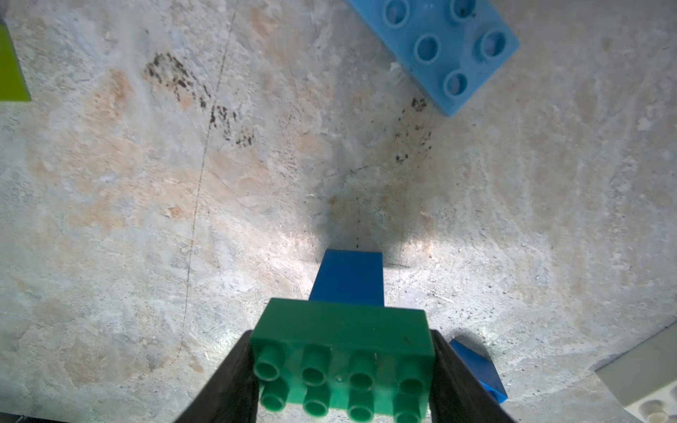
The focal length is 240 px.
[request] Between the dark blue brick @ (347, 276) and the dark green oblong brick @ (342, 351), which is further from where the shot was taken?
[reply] dark blue brick
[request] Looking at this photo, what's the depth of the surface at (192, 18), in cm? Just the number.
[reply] 10.2
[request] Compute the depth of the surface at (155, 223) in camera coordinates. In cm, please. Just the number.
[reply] 14.1
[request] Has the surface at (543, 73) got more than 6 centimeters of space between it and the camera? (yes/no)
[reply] yes
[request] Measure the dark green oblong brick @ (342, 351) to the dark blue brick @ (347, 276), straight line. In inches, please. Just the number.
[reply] 1.6
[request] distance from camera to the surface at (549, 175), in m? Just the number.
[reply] 0.108
